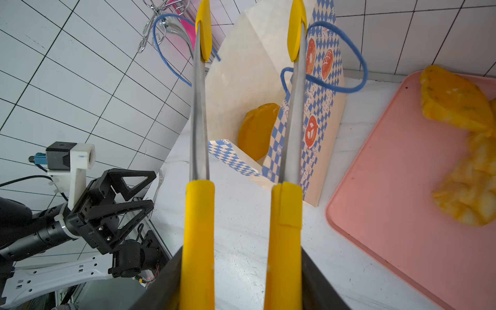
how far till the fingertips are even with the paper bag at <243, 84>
About 37.2 cm along the axis.
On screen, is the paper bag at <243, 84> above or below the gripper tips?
The paper bag at <243, 84> appears above the gripper tips in the image.
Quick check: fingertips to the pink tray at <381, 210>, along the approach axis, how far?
Still 20.4 cm.
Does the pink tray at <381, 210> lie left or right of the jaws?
Hmm, right.
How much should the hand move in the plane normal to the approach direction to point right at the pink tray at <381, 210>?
Move 27.8 cm right and 15.9 cm down.
